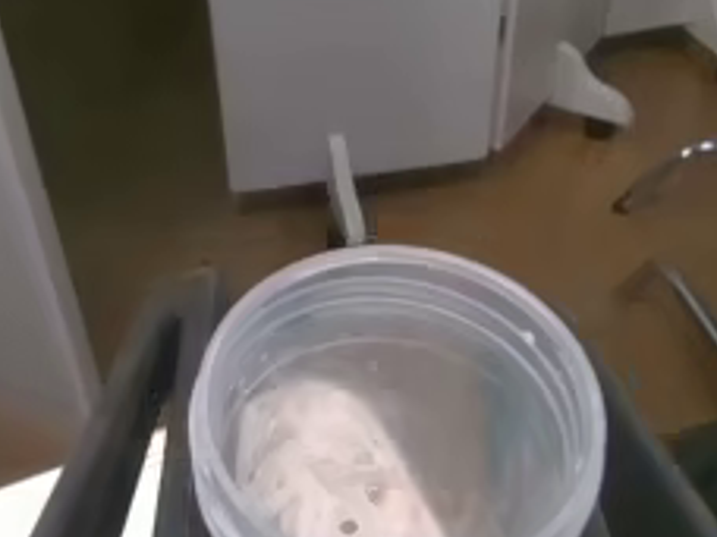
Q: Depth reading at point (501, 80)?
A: 1.51 meters
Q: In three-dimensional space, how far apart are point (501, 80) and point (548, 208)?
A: 0.20 meters
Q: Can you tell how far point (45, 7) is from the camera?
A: 2.04 meters
